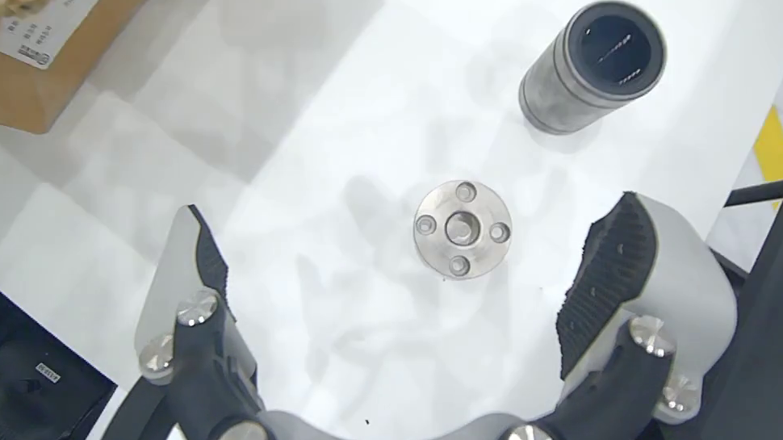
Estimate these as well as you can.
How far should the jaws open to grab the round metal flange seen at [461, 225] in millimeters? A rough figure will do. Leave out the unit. 57
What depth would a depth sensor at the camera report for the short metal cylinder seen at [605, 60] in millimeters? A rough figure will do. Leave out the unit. 203
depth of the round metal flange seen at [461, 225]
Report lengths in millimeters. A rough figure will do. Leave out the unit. 228
